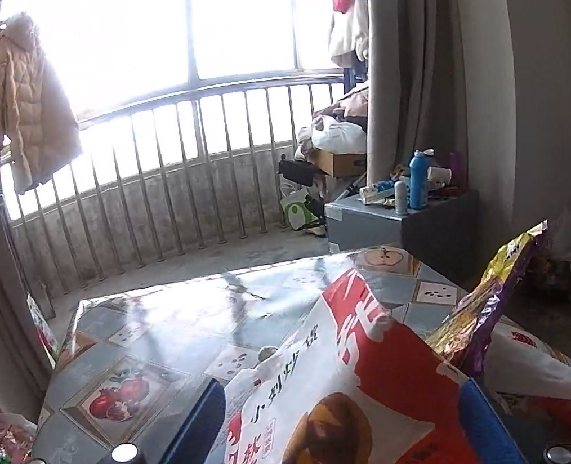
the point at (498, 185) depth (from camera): 1.25 m
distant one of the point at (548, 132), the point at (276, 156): The point at (276, 156)
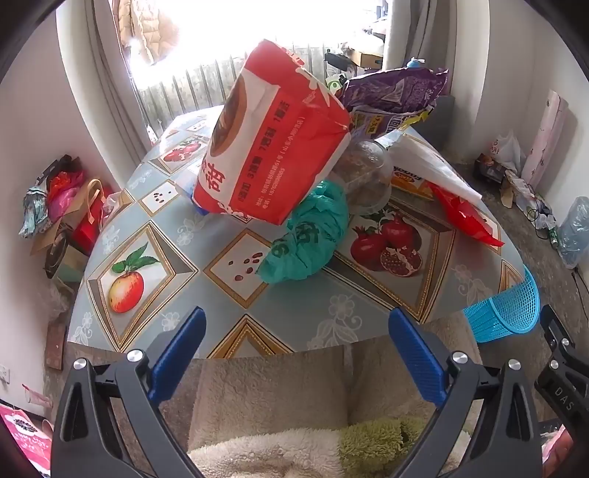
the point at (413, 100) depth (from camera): 0.21 m
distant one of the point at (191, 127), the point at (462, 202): The point at (191, 127)
